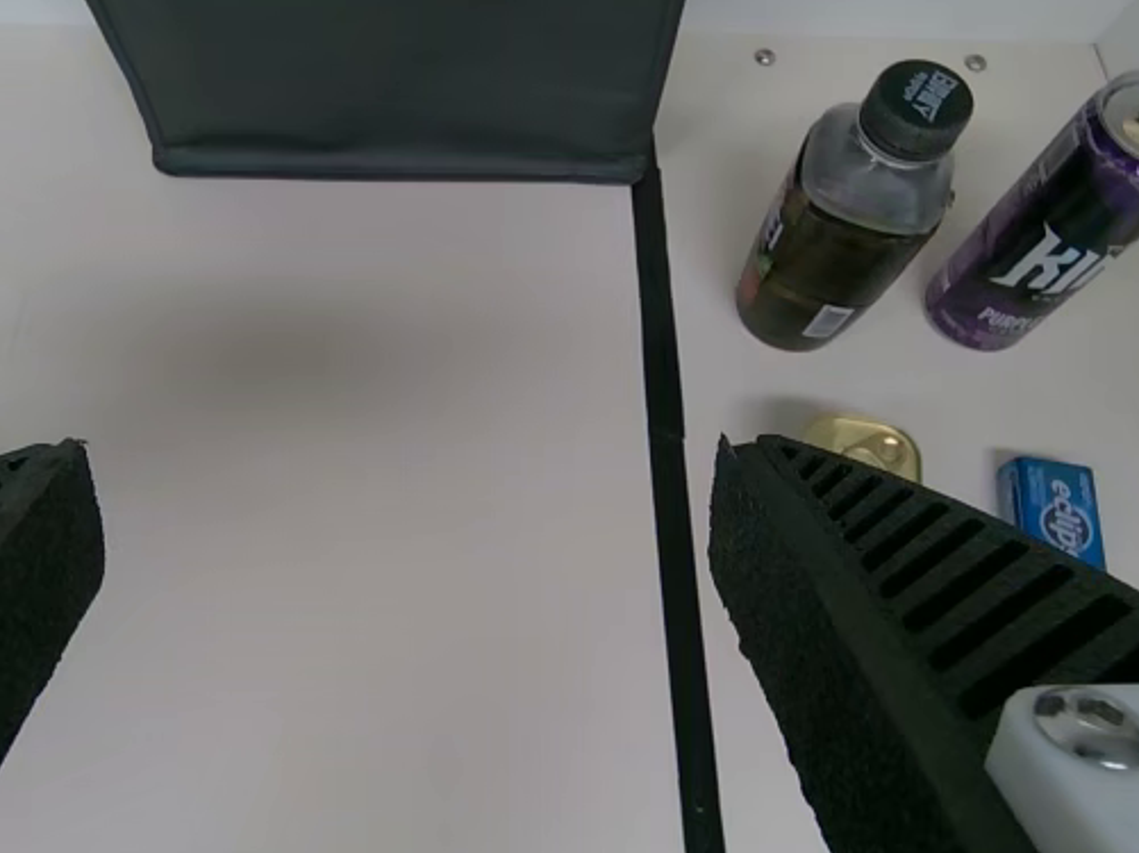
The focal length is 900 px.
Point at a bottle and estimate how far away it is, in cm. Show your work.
Position in the image: (865, 192)
Opposite edges: (791, 173), (925, 240)
Span in the image = √((925 - 791)² + (240 - 173)²) = 150 px
Physical span ≈ 6.6 cm
Distance = focal length × physical span / span in the image = 900 × 6.6 / 150 = 39.6 cm
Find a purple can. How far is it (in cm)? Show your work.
Position in the image: (1117, 169)
Opposite edges: (1028, 169), (1115, 256)
Span in the image = √((1115 - 1028)² + (256 - 169)²) = 123 px
Physical span ≈ 5.4 cm
Distance = focal length × physical span / span in the image = 900 × 5.4 / 123 = 39.5 cm
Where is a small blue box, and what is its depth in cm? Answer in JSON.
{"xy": [1046, 497], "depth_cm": 43.3}
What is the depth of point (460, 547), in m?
0.450
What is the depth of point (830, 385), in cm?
49.0
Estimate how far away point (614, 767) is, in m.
0.407
